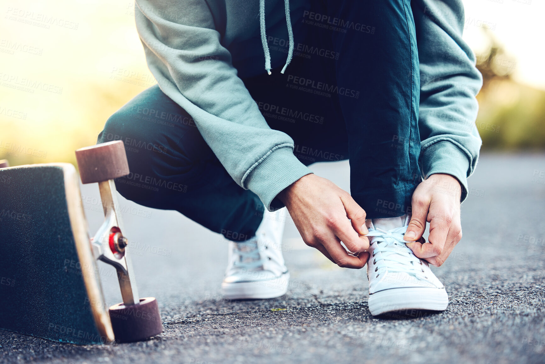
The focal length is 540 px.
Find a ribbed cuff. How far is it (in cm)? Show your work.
Pixel: (275, 176)
Edges: (257, 195), (294, 155)
Size in pixels = sqrt((294 - 257)^2 + (195 - 155)^2) = 54 px
Physical size: about 7.1 cm
Depth = focal length * physical size / size in pixels = 540 * 7.1 / 54 = 71.0 cm
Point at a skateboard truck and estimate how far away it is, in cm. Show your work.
Pixel: (116, 243)
Edges: (97, 145), (138, 338)
Size in pixels = sqrt((138 - 97)^2 + (338 - 145)^2) = 197 px
Physical size: about 23.8 cm
Depth = focal length * physical size / size in pixels = 540 * 23.8 / 197 = 65.2 cm
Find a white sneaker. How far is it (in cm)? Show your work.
Pixel: (399, 271)
Edges: (372, 219), (417, 308)
Size in pixels = sqrt((417 - 372)^2 + (308 - 219)^2) = 100 px
Physical size: about 13.0 cm
Depth = focal length * physical size / size in pixels = 540 * 13.0 / 100 = 70.2 cm
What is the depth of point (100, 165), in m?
0.637
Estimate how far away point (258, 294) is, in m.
0.967
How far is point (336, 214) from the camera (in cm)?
67.2
